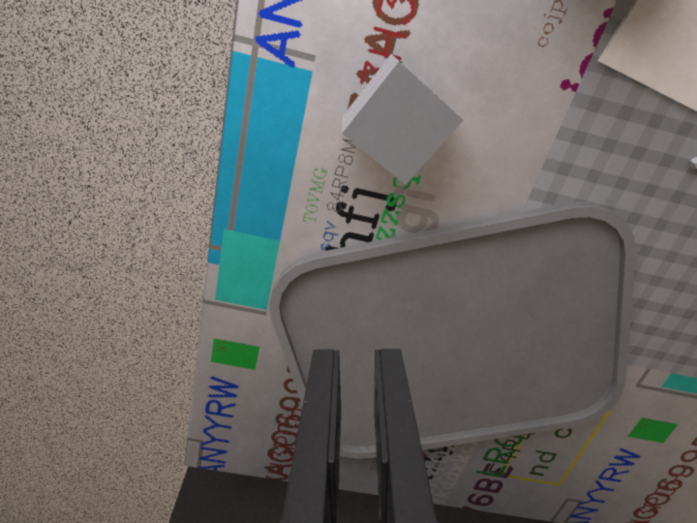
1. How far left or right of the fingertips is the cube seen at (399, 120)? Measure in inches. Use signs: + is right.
1.0
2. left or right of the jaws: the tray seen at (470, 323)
right
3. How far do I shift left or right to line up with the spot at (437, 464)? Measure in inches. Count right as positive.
3.3
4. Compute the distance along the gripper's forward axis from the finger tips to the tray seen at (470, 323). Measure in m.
0.218
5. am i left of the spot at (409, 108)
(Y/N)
Y
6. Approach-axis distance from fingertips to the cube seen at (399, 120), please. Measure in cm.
17.0
